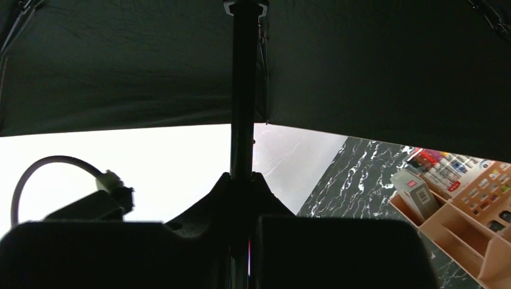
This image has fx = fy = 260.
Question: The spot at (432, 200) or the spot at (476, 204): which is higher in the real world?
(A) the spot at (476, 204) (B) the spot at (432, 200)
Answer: (B) the spot at (432, 200)

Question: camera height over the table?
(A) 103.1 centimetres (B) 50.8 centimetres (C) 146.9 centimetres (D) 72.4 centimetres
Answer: (B) 50.8 centimetres

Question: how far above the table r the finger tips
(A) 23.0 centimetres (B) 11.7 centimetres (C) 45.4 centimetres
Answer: (C) 45.4 centimetres

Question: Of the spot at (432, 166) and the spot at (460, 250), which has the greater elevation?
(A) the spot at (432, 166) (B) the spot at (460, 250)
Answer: (A) the spot at (432, 166)

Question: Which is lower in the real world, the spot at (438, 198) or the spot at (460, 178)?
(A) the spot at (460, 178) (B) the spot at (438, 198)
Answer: (A) the spot at (460, 178)

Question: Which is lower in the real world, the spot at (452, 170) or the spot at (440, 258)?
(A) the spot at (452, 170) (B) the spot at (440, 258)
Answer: (B) the spot at (440, 258)

